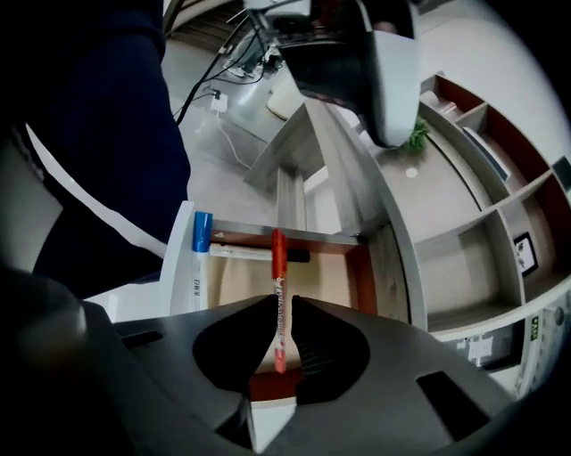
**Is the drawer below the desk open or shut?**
Open

**The spot at pixel (225, 296) or the spot at pixel (242, 115): which one is nearer the camera?**
the spot at pixel (225, 296)

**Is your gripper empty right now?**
No, your gripper is holding something.

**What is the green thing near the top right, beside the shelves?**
A green plant

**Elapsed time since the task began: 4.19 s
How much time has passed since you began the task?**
4.19 s have passed since the task began.

**Which is closer to the camera if you compare the black-capped marker at pixel (260, 254) and the blue-capped white marker at pixel (198, 266)?**
the blue-capped white marker

